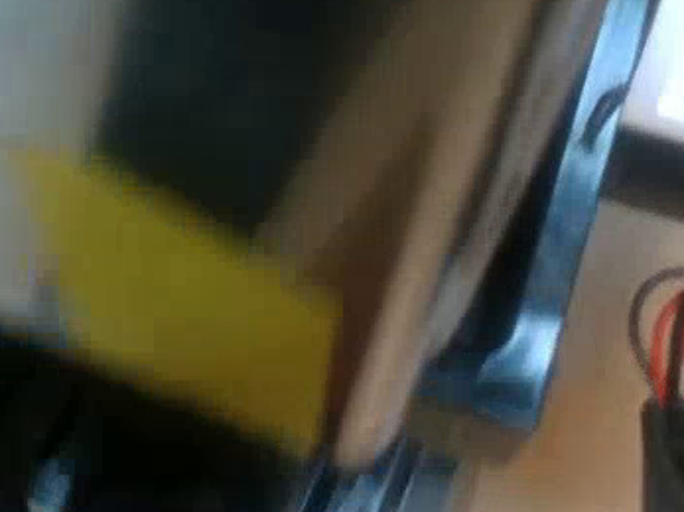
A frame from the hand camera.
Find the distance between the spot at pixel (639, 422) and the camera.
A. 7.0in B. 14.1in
B.
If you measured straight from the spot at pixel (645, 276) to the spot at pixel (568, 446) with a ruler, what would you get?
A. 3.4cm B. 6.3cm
B.
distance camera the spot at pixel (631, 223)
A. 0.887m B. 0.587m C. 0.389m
C.
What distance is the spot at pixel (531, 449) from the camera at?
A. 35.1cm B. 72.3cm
A.
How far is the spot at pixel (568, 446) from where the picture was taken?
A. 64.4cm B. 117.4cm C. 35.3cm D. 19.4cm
C.
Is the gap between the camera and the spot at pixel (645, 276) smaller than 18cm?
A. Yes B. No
B.
